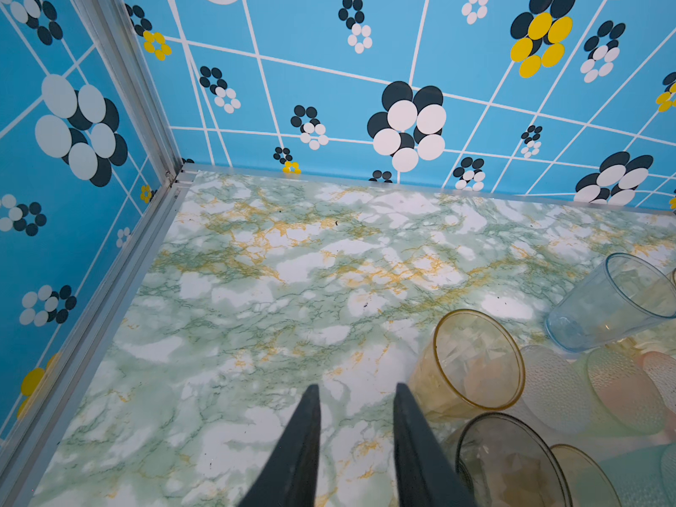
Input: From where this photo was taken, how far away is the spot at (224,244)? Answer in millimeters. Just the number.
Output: 468
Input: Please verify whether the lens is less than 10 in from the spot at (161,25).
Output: no
